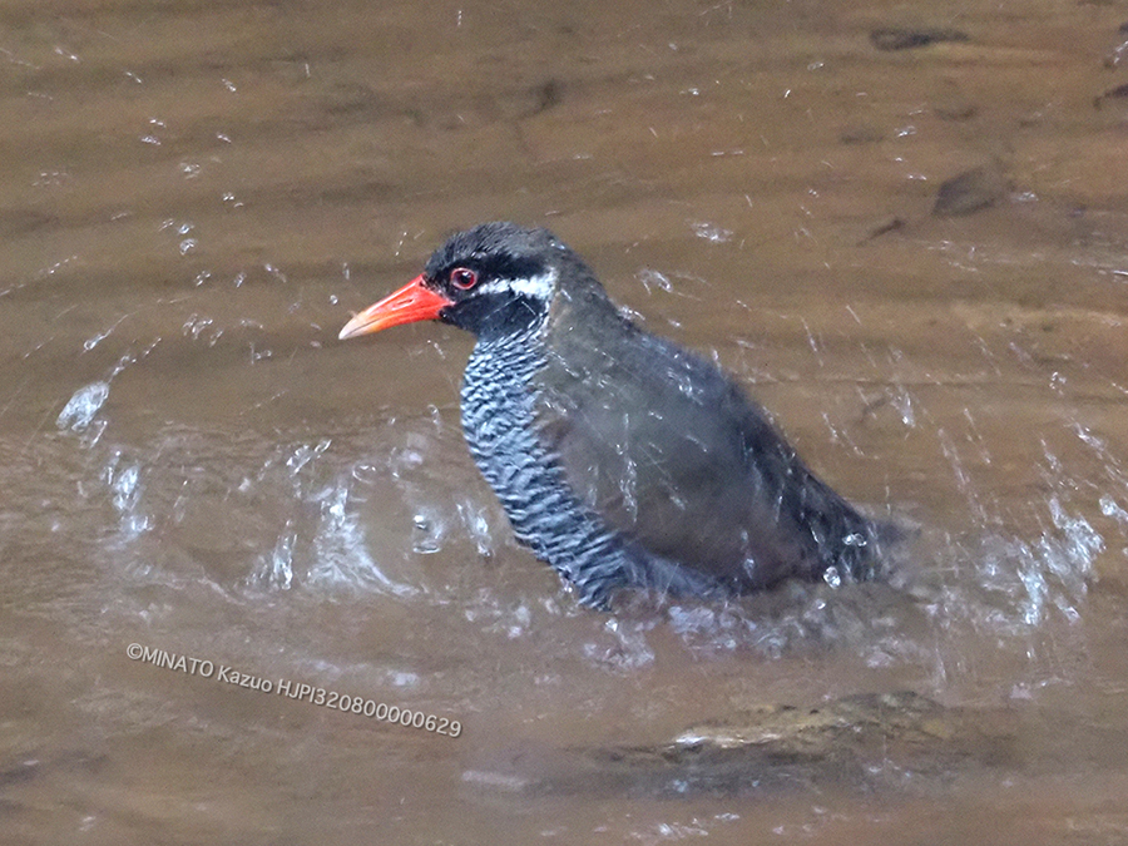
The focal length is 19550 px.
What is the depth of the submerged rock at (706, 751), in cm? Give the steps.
Endpoints: (482, 783), (999, 716)
Real span ≈ 21.1 cm
Span in pixels = sqrt((999 - 482)^2 + (783 - 716)^2) = 521 px
Distance from the camera = focal length * real span / span in pixels = 19550 * 21.1 / 521 = 791.8 cm
